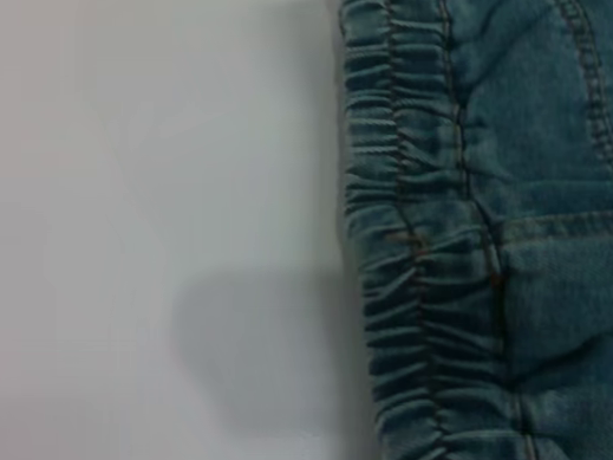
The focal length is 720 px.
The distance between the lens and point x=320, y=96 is 28.8 centimeters.
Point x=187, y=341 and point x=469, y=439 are 9.5 centimeters apart.
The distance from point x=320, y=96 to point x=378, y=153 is 3.9 centimeters.
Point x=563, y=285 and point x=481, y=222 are 3.4 centimeters apart.
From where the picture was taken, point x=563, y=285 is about 23.0 centimeters away.
